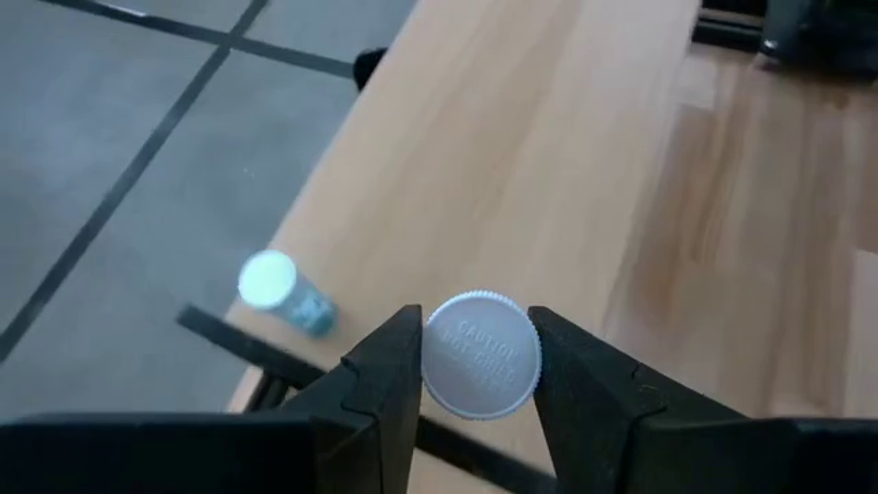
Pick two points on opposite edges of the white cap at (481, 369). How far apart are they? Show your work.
Real size ≈ 2.5 cm
Edges: (481, 291), (481, 419)
Size in the image = 419 - 291 = 128 px
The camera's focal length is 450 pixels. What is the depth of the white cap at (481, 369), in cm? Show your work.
Depth = focal length × real size / size in the image = 450 × 2.5 / 128 = 8.8 cm
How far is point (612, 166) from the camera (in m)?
0.26
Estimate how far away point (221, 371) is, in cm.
119.7
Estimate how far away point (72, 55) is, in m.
1.82
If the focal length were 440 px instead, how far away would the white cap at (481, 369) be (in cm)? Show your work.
Depth = focal length × real size / size in the image = 440 × 2.5 / 128 = 8.6 cm
